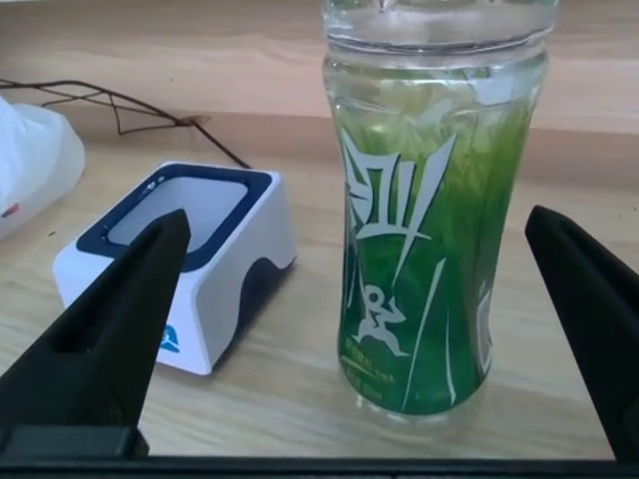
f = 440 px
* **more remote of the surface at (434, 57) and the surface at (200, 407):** the surface at (200, 407)
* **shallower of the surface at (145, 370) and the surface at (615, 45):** the surface at (145, 370)
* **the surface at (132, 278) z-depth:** 97 mm
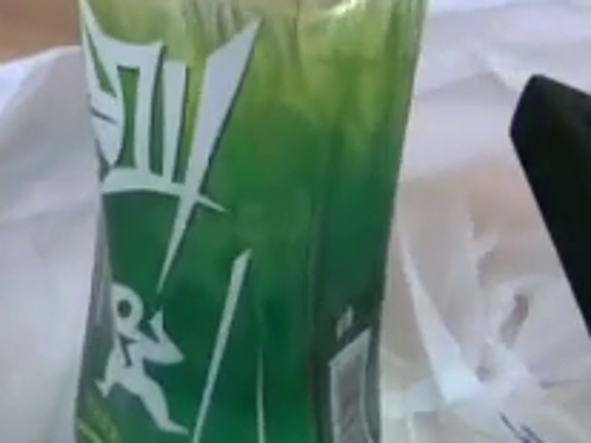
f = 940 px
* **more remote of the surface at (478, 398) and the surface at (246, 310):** the surface at (478, 398)
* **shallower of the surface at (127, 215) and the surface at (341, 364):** the surface at (127, 215)
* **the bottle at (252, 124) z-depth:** 152 mm
